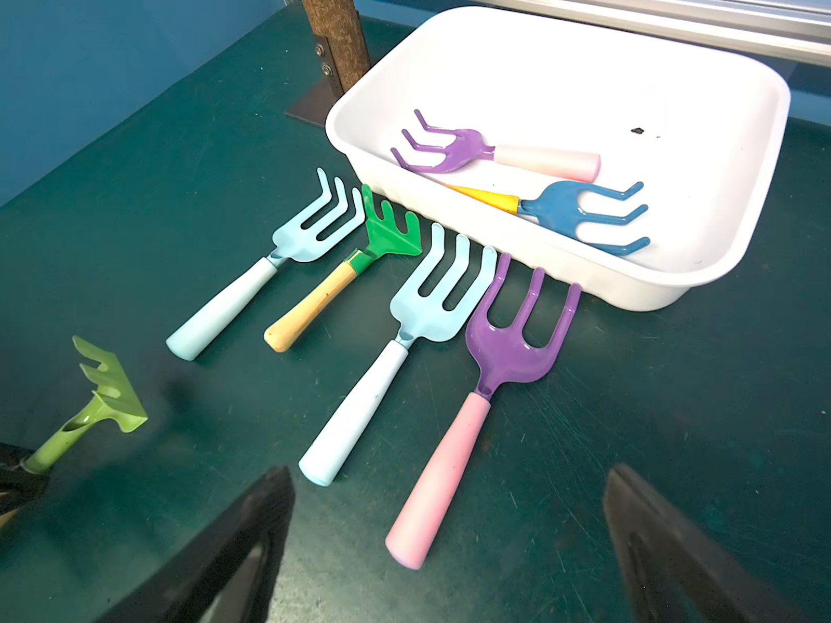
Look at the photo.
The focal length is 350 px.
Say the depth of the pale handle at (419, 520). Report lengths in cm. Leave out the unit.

21.9

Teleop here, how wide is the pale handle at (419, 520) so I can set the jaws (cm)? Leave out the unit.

2.4

